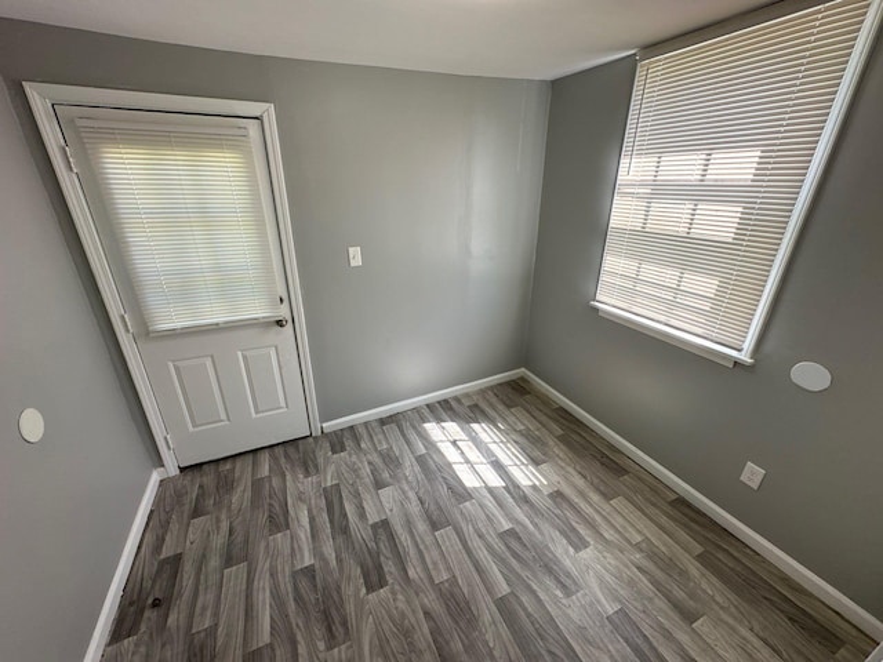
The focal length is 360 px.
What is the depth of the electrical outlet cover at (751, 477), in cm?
169.8
